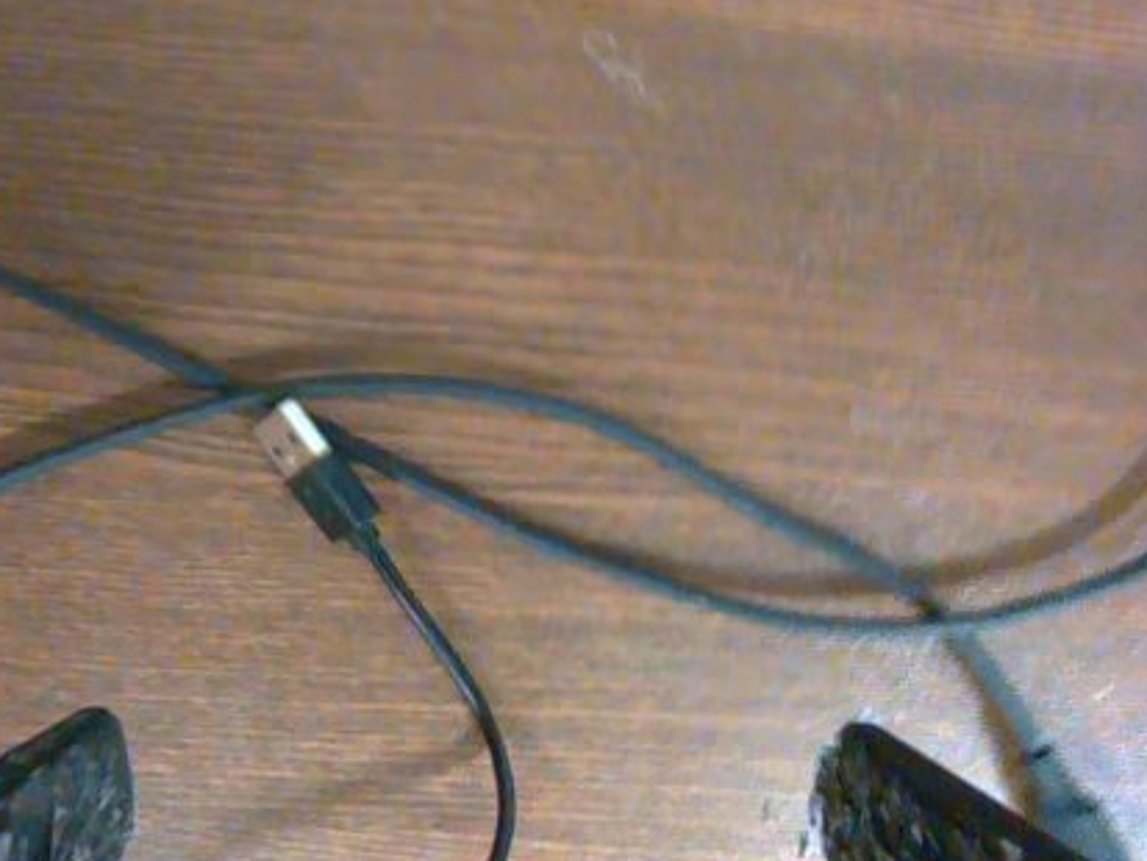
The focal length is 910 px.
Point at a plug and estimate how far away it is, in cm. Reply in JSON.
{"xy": [323, 484], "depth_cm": 18.4}
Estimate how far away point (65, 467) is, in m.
0.189
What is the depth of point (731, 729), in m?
0.193
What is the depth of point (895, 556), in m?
0.196
